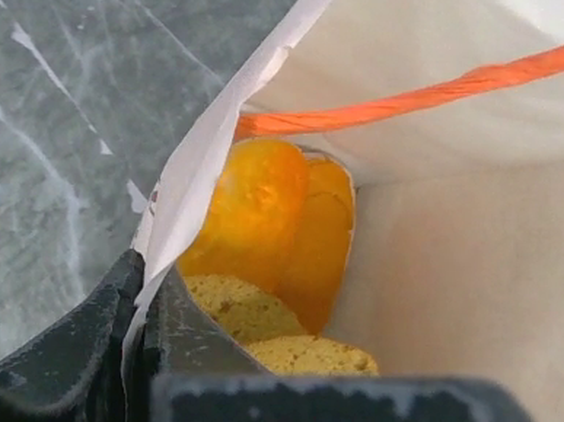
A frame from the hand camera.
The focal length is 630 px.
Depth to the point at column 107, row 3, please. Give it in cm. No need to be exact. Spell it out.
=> Thirty-seven centimetres.
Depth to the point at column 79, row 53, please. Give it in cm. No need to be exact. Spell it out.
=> Thirty-six centimetres.
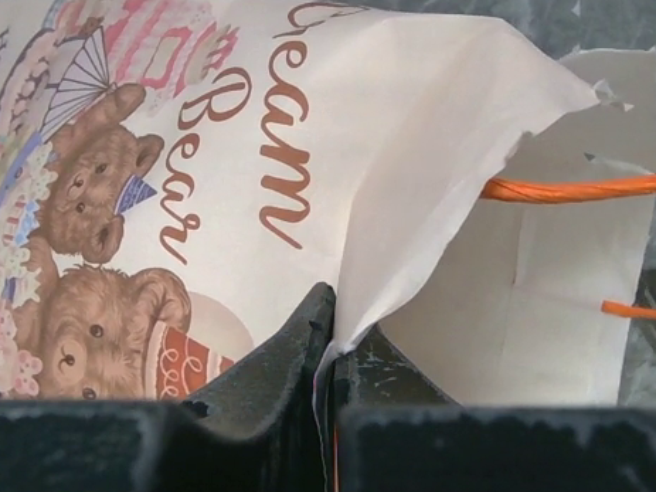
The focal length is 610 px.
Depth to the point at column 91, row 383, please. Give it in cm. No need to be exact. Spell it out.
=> Twenty centimetres.
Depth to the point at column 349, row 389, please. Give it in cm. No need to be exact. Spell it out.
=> Nine centimetres.
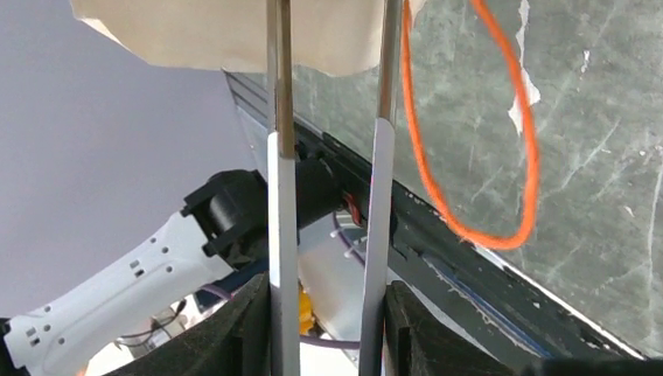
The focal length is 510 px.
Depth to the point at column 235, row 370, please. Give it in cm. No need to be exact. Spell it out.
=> Eight centimetres.
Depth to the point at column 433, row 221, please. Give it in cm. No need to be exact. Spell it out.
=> Forty-one centimetres.
